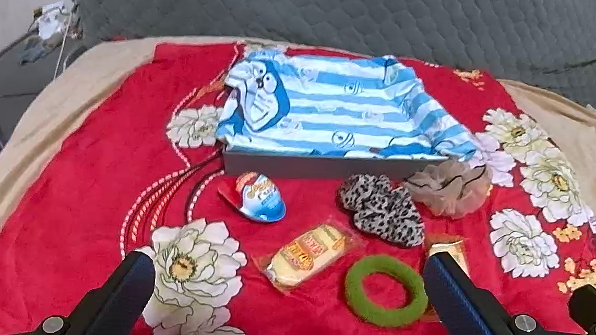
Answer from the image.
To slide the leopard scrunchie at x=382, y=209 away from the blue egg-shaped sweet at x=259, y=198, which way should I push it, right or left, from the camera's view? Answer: right
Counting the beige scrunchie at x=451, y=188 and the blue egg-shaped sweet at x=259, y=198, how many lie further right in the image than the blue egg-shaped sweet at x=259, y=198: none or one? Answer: one
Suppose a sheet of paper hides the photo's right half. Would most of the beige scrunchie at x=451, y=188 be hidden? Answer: yes
